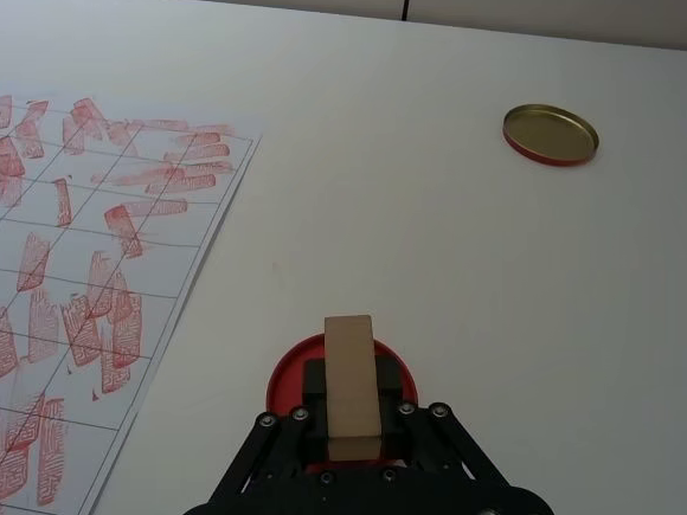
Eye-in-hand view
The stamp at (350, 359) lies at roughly 16 centimeters from the camera.
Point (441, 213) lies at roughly 28 centimeters from the camera.
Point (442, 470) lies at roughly 12 centimeters from the camera.
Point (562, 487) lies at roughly 20 centimeters from the camera.
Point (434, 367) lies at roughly 23 centimeters from the camera.
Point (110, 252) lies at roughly 25 centimeters from the camera.
